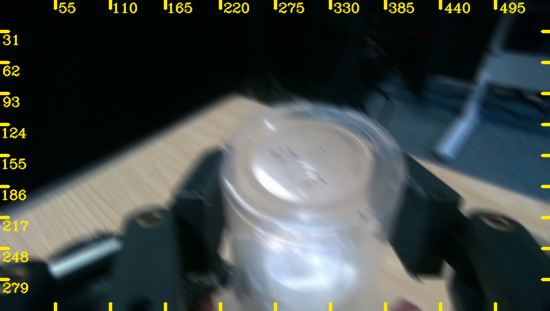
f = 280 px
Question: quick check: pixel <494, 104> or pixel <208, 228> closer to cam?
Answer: pixel <208, 228>

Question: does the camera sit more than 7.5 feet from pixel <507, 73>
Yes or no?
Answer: no

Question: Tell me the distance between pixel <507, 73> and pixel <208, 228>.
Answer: 6 feet

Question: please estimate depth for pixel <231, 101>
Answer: 2 feet

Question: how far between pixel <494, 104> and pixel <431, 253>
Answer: 7 feet

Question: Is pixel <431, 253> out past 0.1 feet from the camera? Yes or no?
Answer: yes

